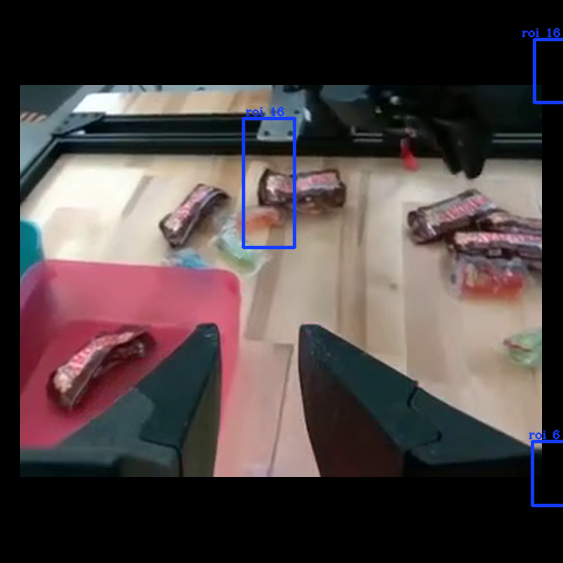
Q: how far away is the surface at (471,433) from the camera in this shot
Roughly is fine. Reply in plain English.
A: The depth of the surface at (471,433) is 65 millimetres.
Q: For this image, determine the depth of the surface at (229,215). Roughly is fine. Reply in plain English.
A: The surface at (229,215) has a depth from the camera of 532 millimetres.
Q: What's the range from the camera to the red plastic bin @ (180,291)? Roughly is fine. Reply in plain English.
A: From the viewpoint of this photo, the red plastic bin @ (180,291) is 400 millimetres away.
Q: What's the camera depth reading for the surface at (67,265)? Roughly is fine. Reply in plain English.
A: In camera coordinates, the surface at (67,265) has a depth of 398 millimetres.
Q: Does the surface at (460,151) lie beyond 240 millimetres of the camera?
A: yes
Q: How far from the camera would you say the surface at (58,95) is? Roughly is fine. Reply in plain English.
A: Seen from the camera, the surface at (58,95) lies at a depth of 2934 millimetres.
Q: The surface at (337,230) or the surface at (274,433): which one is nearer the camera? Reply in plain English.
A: Between the surface at (337,230) and the surface at (274,433), the one that comes first in depth is the surface at (274,433).
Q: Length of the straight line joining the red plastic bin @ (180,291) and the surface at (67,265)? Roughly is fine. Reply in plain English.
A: Between the red plastic bin @ (180,291) and the surface at (67,265), the distance is 100 millimetres.
